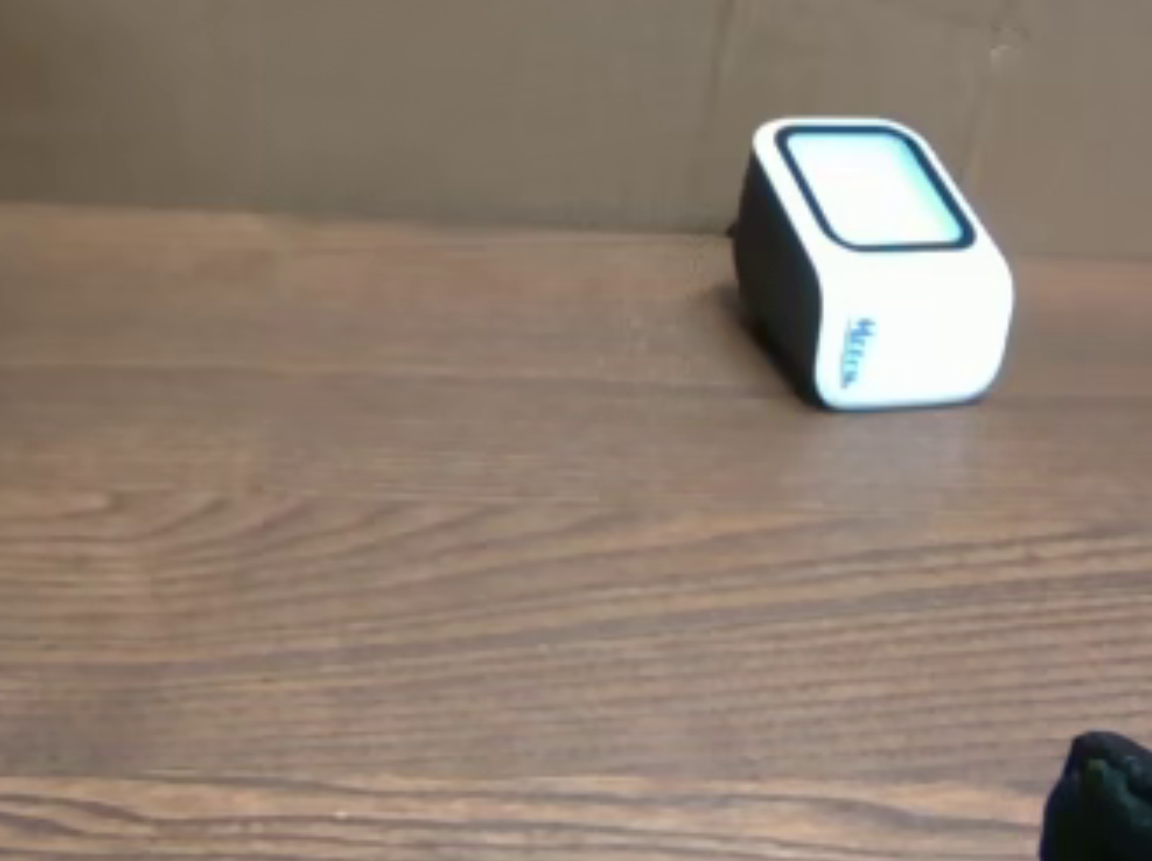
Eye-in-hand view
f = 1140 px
Measure the width of the scanner from the image.
115 millimeters
If I'm looking through this camera, how far away is the scanner?
461 millimeters
